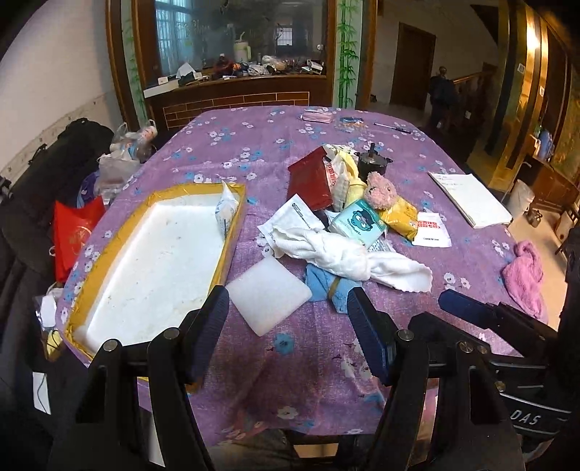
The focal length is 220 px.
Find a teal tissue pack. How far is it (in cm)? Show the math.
Pixel: (357, 221)
Edge pixels: (343, 210), (372, 245)
Apparent size = sqrt((372 - 343)^2 + (245 - 210)^2) = 45 px
True size: about 5.6 cm
Depth = focal length * true size / apparent size = 220 * 5.6 / 45 = 27.4 cm
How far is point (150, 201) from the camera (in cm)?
33.5
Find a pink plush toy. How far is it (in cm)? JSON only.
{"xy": [381, 186], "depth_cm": 28.2}
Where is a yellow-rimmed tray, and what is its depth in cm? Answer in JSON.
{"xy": [232, 232], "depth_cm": 25.5}
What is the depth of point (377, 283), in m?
0.254
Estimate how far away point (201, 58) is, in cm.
104.7
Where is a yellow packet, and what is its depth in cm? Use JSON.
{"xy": [398, 215], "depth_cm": 29.3}
